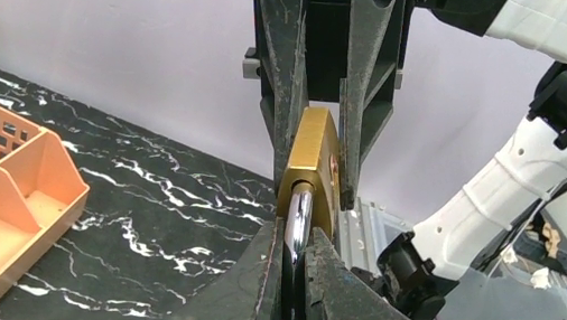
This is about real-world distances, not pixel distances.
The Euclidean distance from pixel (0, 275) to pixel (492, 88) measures 70 cm.
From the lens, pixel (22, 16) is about 73 cm away.
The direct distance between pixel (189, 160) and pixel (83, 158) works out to 16 cm.
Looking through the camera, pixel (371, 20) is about 18 cm away.
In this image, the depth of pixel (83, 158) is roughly 66 cm.
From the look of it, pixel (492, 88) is 75 cm from the camera.
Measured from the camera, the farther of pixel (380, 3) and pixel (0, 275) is pixel (0, 275).
